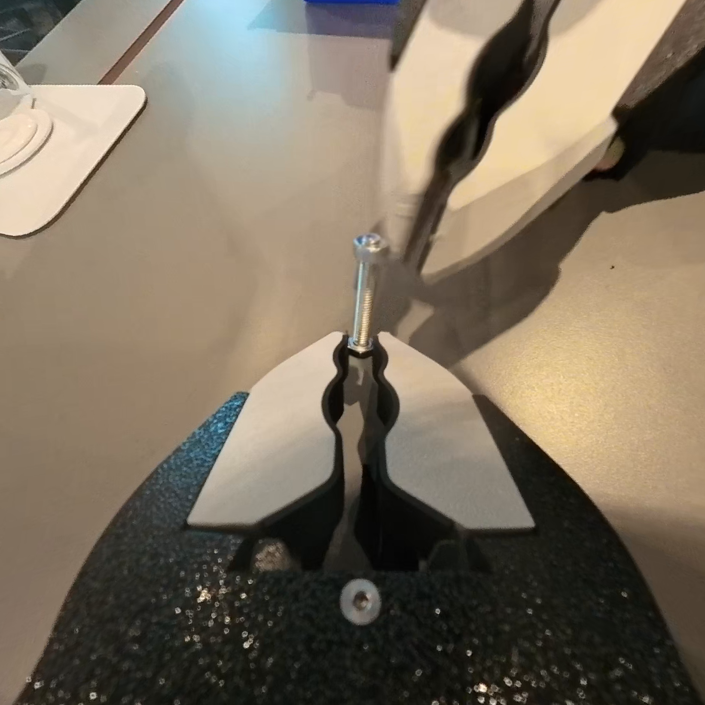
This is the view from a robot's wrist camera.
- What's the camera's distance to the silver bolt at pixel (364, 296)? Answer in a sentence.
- As far as I can tell, the silver bolt at pixel (364, 296) is 4.5in from the camera.
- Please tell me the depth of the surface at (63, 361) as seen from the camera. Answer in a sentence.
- The picture puts the surface at (63, 361) at a depth of 8.1in.
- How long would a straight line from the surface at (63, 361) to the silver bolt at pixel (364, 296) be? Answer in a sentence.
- The actual distance between the surface at (63, 361) and the silver bolt at pixel (364, 296) is close to 7.8in.
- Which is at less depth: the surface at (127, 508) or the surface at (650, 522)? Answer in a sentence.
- Between the surface at (650, 522) and the surface at (127, 508), the nearer to the camera turns out to be the surface at (127, 508).
